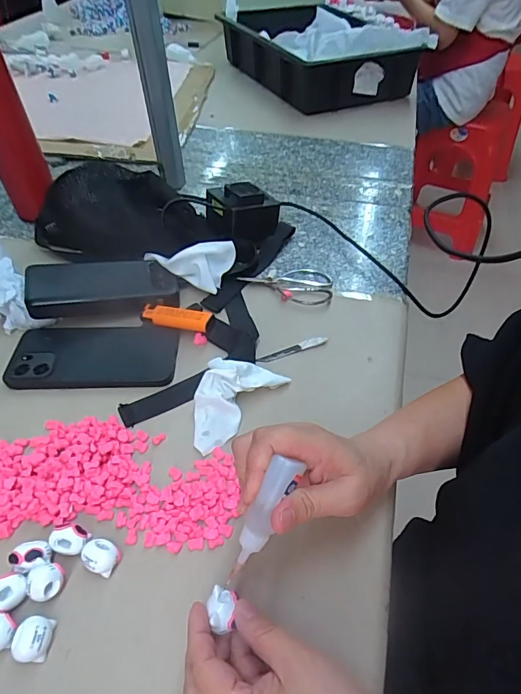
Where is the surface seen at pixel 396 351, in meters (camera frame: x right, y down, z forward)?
(0.149, 0.008, 0.452)

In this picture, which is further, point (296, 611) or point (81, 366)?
point (81, 366)

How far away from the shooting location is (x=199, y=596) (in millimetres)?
280

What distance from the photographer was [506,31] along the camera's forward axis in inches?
59.58

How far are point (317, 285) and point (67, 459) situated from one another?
1.117ft

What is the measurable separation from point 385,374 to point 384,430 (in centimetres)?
11.6

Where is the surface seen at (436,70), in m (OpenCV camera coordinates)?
(0.603, -0.917, 1.540)

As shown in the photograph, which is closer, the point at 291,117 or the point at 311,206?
the point at 311,206

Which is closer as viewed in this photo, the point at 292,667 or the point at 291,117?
the point at 292,667

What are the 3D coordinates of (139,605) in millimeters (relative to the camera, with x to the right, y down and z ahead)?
(-86, 185, 279)

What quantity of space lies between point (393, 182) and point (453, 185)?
194.9cm

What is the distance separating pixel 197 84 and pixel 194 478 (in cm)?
103.5

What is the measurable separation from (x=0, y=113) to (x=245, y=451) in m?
0.565

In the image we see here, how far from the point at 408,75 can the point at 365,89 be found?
108mm

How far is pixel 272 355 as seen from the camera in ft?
1.471

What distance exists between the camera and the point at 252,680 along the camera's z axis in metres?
0.226

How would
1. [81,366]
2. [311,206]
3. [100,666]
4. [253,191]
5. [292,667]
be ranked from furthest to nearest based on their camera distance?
1. [311,206]
2. [253,191]
3. [81,366]
4. [100,666]
5. [292,667]

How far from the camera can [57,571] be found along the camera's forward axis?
278mm

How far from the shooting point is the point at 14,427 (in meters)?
0.415

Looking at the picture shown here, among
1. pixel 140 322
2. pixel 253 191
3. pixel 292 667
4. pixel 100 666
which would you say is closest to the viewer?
pixel 292 667

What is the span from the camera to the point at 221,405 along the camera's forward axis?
0.385 m

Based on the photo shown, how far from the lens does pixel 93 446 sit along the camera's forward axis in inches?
13.98

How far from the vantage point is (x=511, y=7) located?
1.476m
